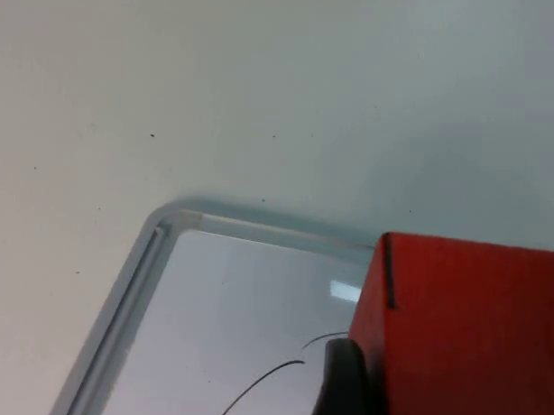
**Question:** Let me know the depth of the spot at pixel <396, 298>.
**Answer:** 10.4 cm

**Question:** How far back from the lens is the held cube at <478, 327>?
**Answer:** 9.4 cm

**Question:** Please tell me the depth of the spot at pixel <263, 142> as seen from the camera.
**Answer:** 33.7 cm

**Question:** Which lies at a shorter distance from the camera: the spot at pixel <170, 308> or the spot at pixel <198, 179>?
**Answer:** the spot at pixel <170, 308>

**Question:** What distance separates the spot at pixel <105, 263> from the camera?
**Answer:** 26.2 cm

